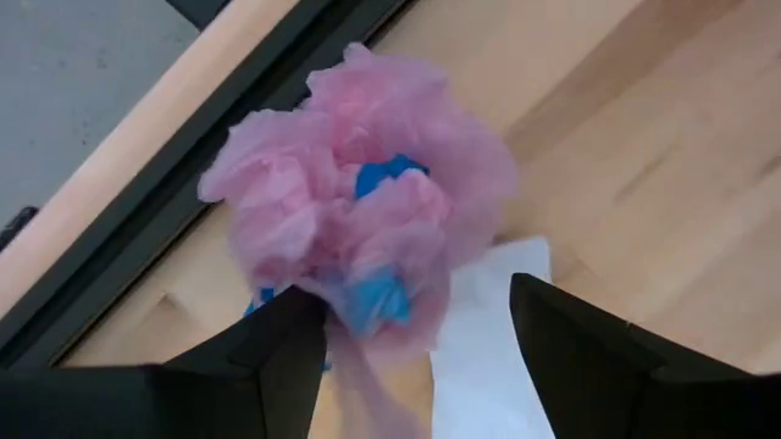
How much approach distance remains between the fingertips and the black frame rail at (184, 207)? Looks like 2.8 centimetres.
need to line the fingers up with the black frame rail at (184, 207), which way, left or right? Confirmed: left.
